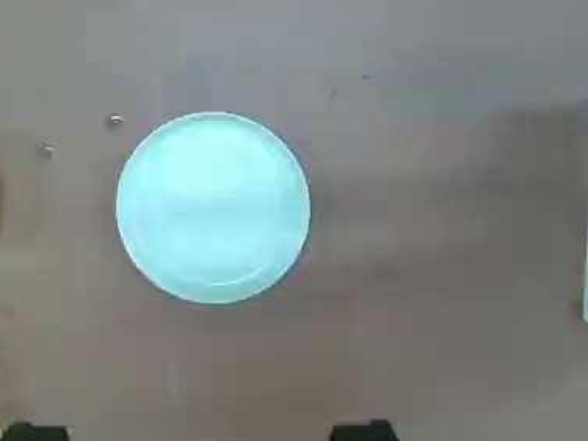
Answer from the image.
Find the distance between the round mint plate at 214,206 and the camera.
0.587 m
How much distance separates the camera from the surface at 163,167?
0.576 m
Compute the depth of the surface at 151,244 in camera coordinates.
0.587 m
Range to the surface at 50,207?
0.580 m
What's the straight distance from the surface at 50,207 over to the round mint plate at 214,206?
0.162 m
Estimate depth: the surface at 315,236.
0.602 m
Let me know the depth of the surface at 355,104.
0.581 m
